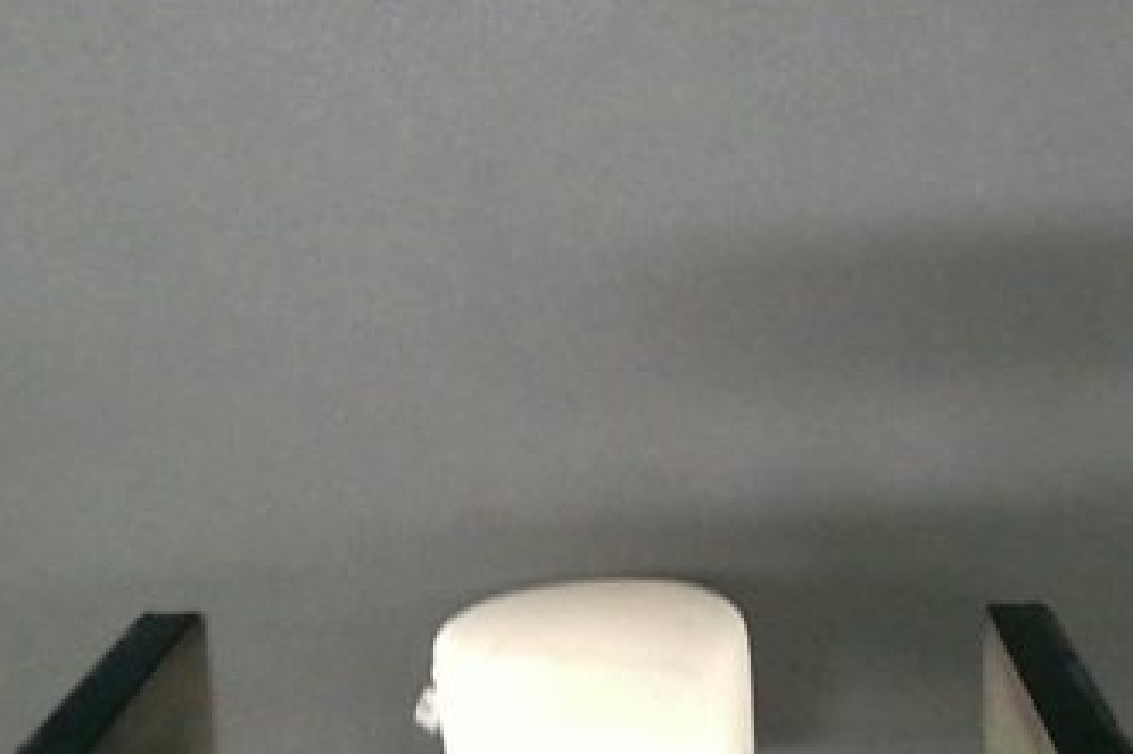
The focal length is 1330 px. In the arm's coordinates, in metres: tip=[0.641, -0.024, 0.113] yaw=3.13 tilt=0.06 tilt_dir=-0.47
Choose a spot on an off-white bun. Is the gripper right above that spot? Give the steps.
Off-white bun: at (595, 697)
Going straight down, the gripper lands at: (668, 450)
Offset right in the image: about -0.014 m
Offset up in the image: about -0.043 m
Image right, in the arm's axes = (cos(yaw), sin(yaw)) = (cos(3.13), sin(3.13)) = (-1.000, 0.012)
Image up, in the arm's axes = (-sin(yaw), cos(yaw)) = (-0.012, -1.000)
Move = offset right * image right + offset up * image up = -0.014 * (-1.000, 0.012) + (-0.043) * (-0.012, -1.000) = (0.015, 0.043) m
Target = tip + move = (0.641, -0.024) + (0.015, 0.043) = (0.656, 0.019) m
Distance to move = sqrt(0.015^2 + 0.043^2) = 0.046 m
Lined up (within 0.02 m)? 0.046 >= 0.02, so no
